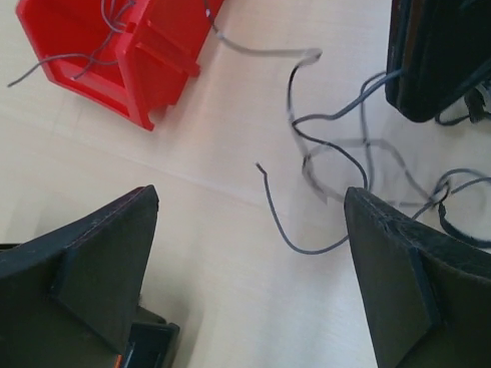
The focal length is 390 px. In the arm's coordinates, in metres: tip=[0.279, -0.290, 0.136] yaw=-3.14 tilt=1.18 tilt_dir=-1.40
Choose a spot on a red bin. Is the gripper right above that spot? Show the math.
Red bin: at (154, 50)
Spot straight below the gripper: (327, 217)
Error right in the image ≈ -0.094 m
Error up in the image ≈ 0.107 m
Image right, in the arm's axes = (cos(yaw), sin(yaw)) = (cos(-3.14), sin(-3.14)) = (-1.000, -0.002)
Image up, in the arm's axes = (-sin(yaw), cos(yaw)) = (0.002, -1.000)
Move = error right · image right + error up · image up = -0.094 · (-1.000, -0.002) + 0.107 · (0.002, -1.000) = (0.094, -0.107) m
Goal = tip + move = (0.279, -0.290) + (0.094, -0.107) = (0.373, -0.397) m
Distance to move = √(0.094² + (-0.107)²) = 0.142 m
Lined up (within 0.02 m)? 0.142 ≥ 0.02, so no
